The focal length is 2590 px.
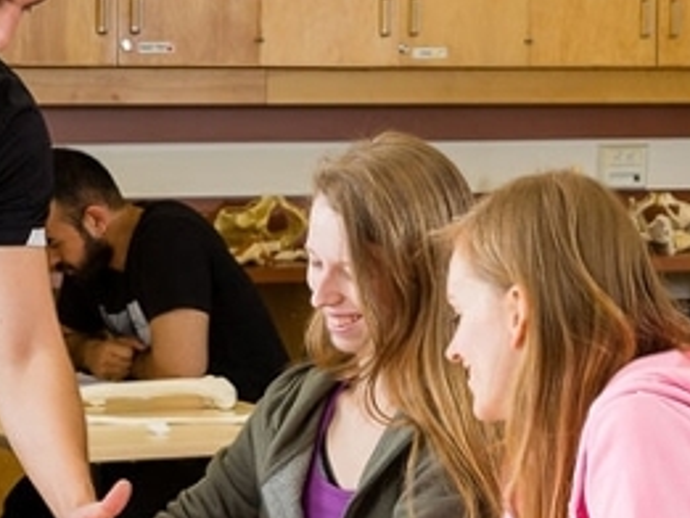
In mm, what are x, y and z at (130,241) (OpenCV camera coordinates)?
(-437, -35, 5288)

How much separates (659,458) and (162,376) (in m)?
3.12

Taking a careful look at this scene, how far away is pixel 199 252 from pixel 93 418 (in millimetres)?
535

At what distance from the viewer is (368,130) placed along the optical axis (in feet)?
24.2

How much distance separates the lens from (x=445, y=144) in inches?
291

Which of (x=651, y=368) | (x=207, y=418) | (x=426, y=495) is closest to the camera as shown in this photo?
(x=651, y=368)

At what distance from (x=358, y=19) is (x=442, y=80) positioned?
40 cm

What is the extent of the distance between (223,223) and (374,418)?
3.90 m

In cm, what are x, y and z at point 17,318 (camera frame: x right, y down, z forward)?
(-39, 7, 304)

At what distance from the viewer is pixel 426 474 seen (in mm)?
2767

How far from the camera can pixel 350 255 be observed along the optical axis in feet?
9.44

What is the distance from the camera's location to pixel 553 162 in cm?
756

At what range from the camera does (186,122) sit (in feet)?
23.1

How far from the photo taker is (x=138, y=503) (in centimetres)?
487

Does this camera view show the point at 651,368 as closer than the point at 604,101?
Yes

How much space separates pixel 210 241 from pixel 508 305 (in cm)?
299

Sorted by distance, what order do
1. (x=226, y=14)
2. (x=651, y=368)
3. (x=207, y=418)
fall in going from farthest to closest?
1. (x=226, y=14)
2. (x=207, y=418)
3. (x=651, y=368)

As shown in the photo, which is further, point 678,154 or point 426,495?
point 678,154

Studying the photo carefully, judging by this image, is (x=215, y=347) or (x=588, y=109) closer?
(x=215, y=347)

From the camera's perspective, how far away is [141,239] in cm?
525

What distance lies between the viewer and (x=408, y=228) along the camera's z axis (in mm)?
2875

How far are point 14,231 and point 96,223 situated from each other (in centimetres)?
226

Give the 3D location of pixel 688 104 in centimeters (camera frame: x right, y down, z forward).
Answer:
(101, -46, 774)
